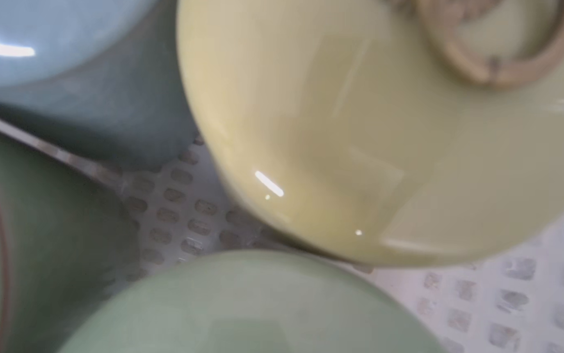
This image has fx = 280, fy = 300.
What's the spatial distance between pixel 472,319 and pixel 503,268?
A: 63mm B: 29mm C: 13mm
B
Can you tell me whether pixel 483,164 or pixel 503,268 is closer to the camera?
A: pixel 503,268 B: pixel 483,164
B
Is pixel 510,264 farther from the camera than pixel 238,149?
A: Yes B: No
A
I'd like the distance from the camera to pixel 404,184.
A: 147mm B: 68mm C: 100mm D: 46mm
D
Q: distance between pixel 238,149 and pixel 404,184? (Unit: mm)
27mm.
